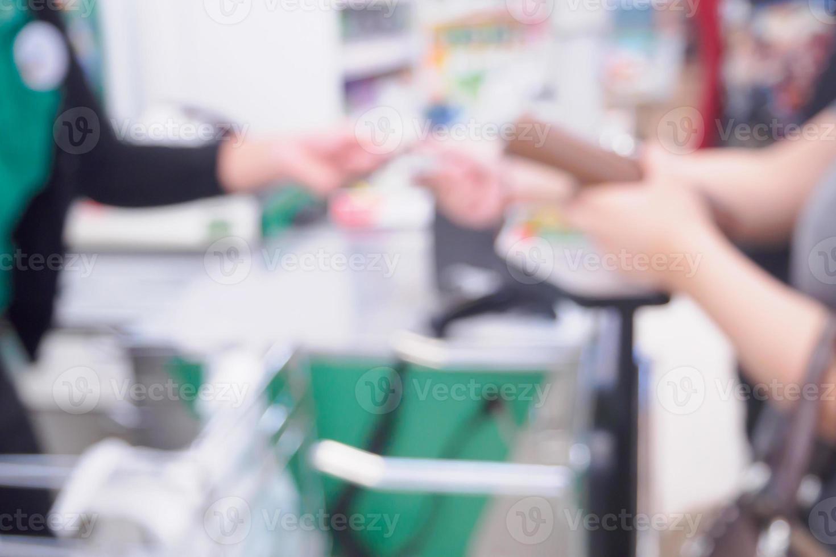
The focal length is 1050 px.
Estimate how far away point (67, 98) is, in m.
1.215
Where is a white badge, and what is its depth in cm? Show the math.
Position in the image: (41, 56)
Endpoints: (35, 21), (48, 90)
Size in pixels = √((48 − 35)² + (90 − 21)²) = 70 px
Physical size ≈ 7.5 cm
Depth = focal length × physical size / size in pixels = 1050 × 7.5 / 70 = 112.5 cm
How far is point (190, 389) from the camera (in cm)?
128.1
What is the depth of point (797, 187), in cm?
110.5
